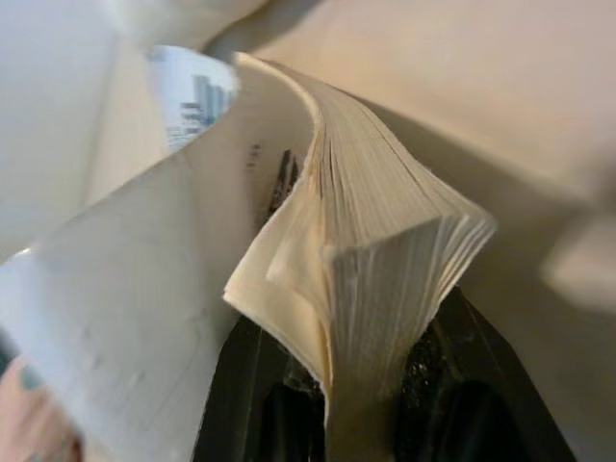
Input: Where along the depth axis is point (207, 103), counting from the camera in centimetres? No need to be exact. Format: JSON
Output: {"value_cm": 13}
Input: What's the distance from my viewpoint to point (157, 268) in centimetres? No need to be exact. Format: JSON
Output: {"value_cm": 7}
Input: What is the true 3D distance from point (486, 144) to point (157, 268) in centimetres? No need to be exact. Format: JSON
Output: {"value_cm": 7}
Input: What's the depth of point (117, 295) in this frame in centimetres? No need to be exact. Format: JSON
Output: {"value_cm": 7}
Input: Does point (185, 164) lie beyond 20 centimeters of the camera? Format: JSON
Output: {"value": false}
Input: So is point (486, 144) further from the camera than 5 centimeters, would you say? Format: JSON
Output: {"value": true}
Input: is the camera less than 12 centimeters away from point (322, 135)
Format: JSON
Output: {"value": true}
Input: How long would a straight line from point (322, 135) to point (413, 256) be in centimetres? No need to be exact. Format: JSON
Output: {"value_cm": 4}
